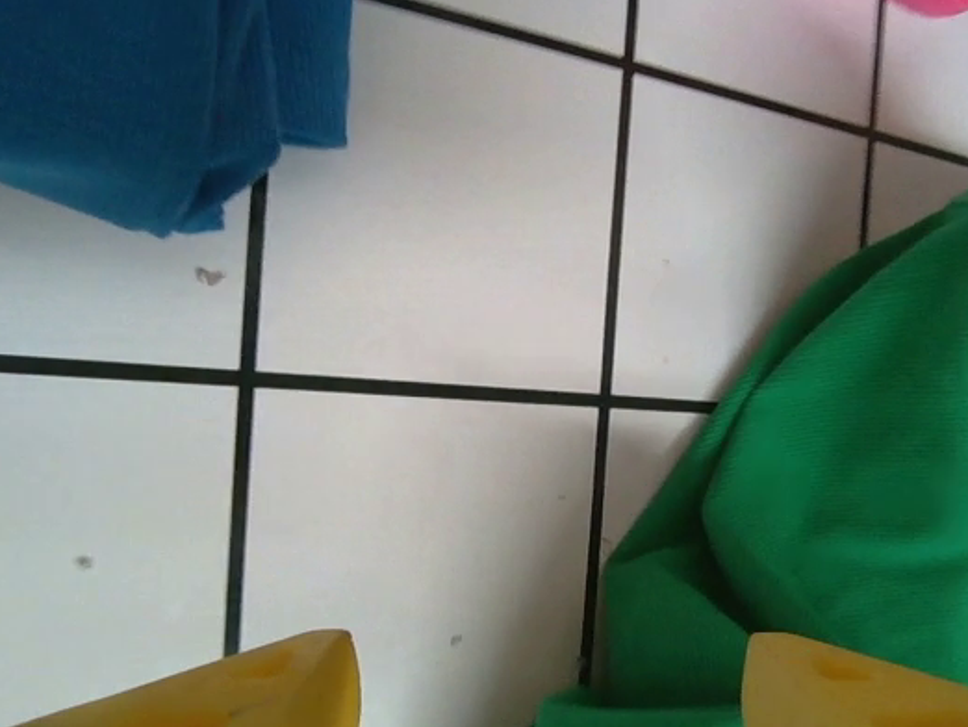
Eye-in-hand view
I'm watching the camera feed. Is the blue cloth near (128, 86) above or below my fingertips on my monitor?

Above

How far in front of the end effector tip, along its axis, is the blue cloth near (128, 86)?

~0.063 m

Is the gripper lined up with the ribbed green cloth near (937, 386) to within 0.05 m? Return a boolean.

False

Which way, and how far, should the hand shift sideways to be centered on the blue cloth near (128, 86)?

Left: 0.071 m

